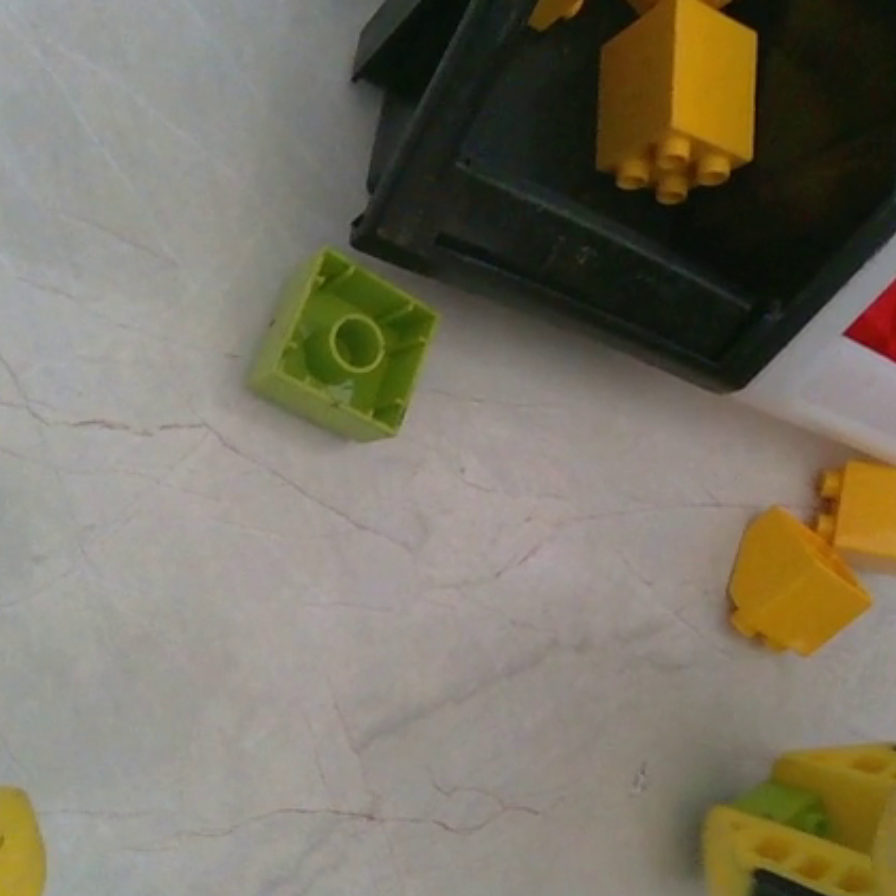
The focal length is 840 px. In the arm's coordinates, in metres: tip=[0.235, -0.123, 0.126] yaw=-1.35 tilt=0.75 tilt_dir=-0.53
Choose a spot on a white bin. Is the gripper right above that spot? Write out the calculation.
White bin: at (888, 403)
Where the gripper would land: (187, 704)
Gap right in the image ≈ 0.197 m
Gap up in the image ≈ 0.080 m
Image right, in the arm's axes = (cos(yaw), sin(yaw)) = (cos(-1.35), sin(-1.35)) = (0.219, -0.976)
Image up, in the arm's axes = (-sin(yaw), cos(yaw)) = (0.976, 0.219)
Move = gap right × image right + gap up × image up = 0.197 × (0.219, -0.976) + 0.080 × (0.976, 0.219) = (0.121, -0.175) m
New position = tip + move = (0.235, -0.123) + (0.121, -0.175) = (0.356, -0.298) m
Length of the move = √(0.121² + (-0.175)²) = 0.213 m
Lined up (within 0.02 m)? 0.213 ≥ 0.02, so no
